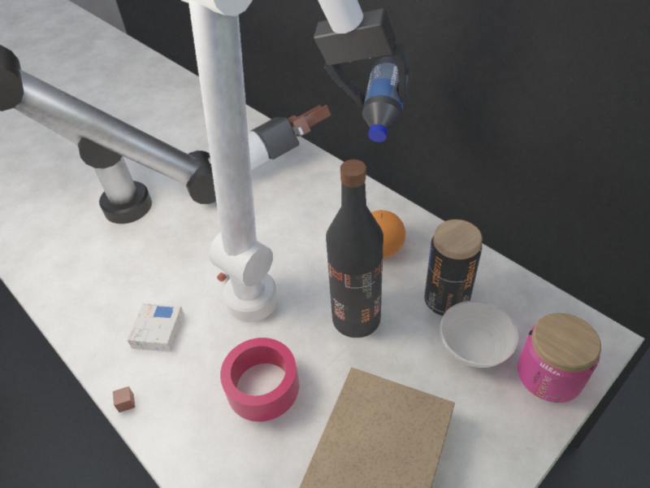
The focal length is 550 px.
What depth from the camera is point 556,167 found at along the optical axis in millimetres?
1033

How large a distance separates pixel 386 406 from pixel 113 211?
611mm

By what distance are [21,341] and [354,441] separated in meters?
1.548

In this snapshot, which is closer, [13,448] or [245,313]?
[245,313]

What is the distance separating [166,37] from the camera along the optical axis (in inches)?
74.65

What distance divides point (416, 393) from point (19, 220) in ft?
2.670

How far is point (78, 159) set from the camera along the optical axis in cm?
117.4

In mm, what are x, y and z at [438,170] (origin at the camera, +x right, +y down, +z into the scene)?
(262, -170, 1276)

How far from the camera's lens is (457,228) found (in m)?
0.772

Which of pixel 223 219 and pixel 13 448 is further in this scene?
pixel 13 448

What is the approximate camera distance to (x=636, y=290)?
1.059m

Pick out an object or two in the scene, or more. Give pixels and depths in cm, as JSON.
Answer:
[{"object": "bowl", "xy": [478, 333], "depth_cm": 82.5}, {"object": "bottle", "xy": [355, 258], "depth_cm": 70.1}, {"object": "cube", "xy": [123, 399], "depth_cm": 76.4}]

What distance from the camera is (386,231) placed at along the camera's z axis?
34.96 inches

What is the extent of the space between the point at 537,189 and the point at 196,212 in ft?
2.196

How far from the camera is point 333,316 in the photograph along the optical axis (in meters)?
0.835

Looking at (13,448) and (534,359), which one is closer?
(534,359)

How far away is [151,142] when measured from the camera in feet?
3.074

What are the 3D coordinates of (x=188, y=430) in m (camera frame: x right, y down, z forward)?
(-0.187, 0.254, 0.752)
